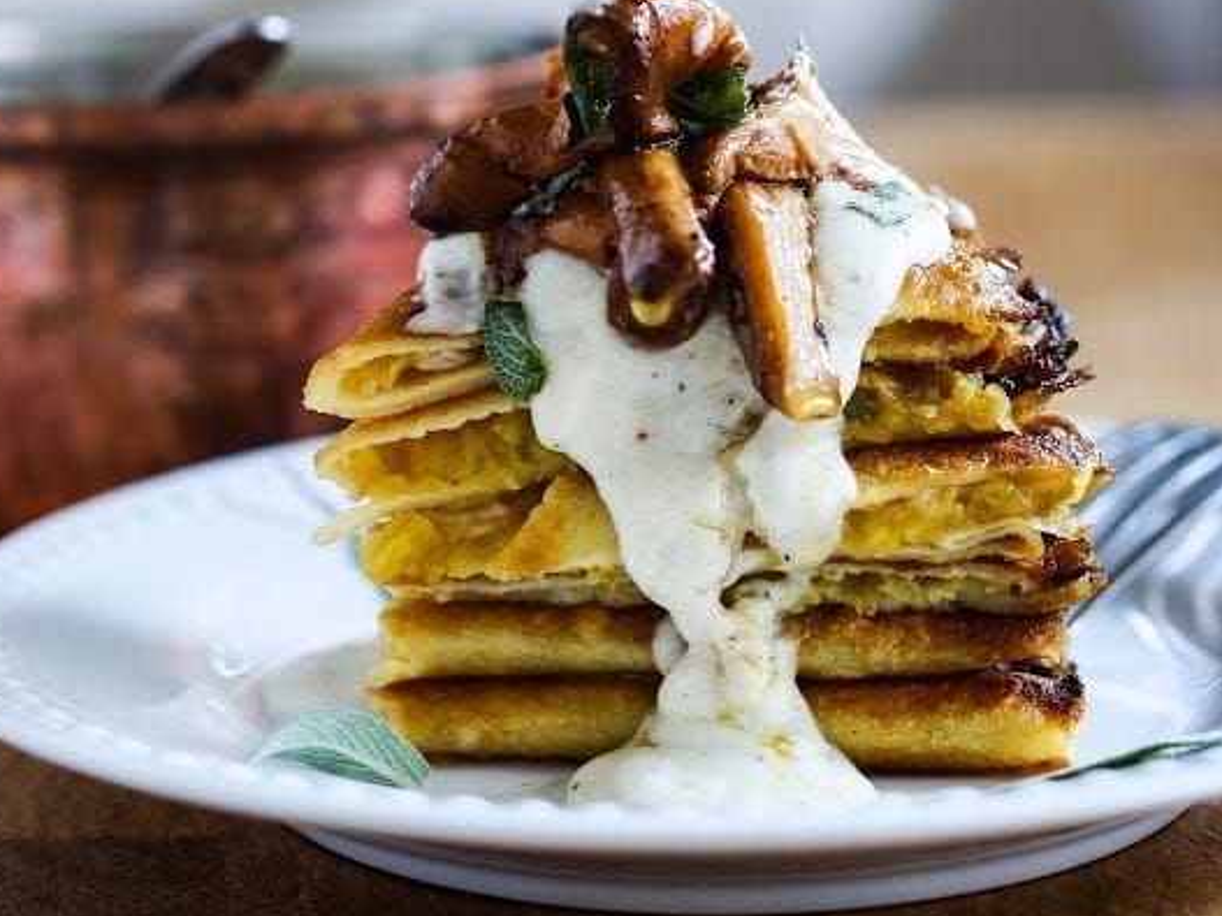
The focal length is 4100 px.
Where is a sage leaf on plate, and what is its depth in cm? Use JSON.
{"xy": [1146, 754], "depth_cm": 58.3}
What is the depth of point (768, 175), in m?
0.60
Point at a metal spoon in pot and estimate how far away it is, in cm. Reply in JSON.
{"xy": [221, 61], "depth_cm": 75.6}
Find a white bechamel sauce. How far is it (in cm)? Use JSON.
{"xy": [722, 511], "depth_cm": 59.3}
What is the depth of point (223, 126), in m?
0.73
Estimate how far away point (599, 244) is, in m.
0.60
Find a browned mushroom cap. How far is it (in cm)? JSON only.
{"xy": [775, 295], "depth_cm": 58.4}
